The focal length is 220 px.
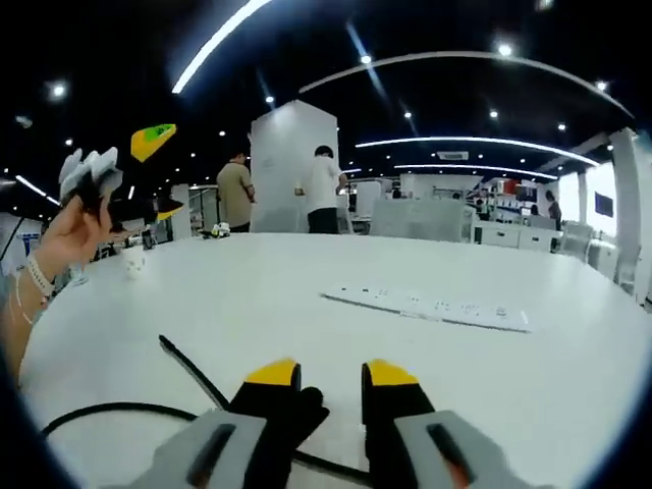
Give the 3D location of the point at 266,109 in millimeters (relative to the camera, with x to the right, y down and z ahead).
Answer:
(-1122, -2723, 3064)

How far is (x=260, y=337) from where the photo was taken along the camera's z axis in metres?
0.217

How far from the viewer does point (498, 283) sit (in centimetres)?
30.5

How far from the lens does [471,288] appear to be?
0.996 ft

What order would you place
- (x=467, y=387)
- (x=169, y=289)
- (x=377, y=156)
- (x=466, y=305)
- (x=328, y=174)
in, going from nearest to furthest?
(x=467, y=387), (x=466, y=305), (x=169, y=289), (x=328, y=174), (x=377, y=156)

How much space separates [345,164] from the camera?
18.180 feet

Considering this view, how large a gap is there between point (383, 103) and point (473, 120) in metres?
1.948

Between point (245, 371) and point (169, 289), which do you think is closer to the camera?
point (245, 371)

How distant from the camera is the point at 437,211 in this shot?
2.694ft

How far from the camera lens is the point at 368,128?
4.106 m

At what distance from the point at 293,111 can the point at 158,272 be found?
9.554 ft

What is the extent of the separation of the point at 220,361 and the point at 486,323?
0.969 ft

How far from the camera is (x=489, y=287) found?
0.296m

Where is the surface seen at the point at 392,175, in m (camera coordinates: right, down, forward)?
(1.776, -2.327, 5.423)

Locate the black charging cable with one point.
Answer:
(122, 408)

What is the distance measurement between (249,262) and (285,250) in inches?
6.56

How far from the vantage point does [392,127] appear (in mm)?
3956

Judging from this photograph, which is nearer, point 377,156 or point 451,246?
point 451,246
